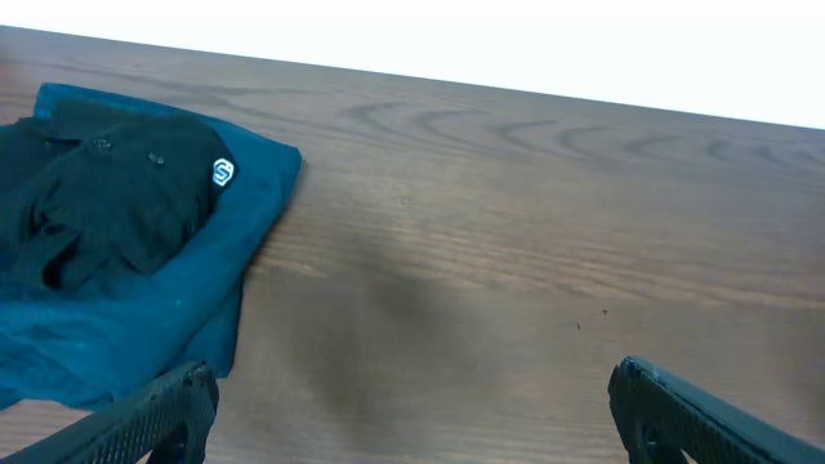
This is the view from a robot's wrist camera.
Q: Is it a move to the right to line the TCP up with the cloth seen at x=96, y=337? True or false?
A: false
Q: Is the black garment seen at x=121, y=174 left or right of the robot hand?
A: left
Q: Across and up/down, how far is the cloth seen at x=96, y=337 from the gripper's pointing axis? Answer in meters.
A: 0.213 m to the left, 0.112 m down
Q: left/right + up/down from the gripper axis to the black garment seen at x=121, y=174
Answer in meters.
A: 0.216 m to the left, 0.024 m down
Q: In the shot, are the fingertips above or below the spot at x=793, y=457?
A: above
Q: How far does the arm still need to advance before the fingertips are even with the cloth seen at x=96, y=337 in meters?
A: 0.146 m
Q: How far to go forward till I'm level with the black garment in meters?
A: 0.222 m
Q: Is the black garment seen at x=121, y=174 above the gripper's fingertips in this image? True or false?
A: true
